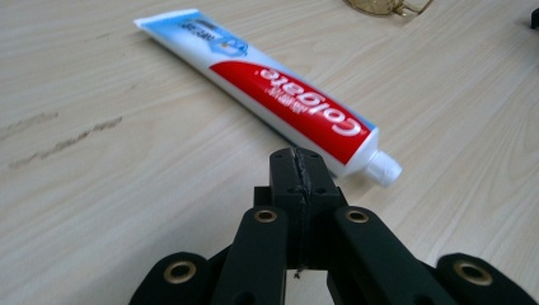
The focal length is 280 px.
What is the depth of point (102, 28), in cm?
21.2
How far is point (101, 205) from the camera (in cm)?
14.4
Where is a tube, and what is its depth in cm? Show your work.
Location: (280, 81)
Opposite edges: (254, 114), (287, 70)
Size in pixels = sqrt((287 - 254)^2 + (114 - 70)^2) = 55 px
True size ≈ 3.6 cm
Depth = focal length * true size / size in pixels = 280 * 3.6 / 55 = 18.3 cm
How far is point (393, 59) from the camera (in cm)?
26.2
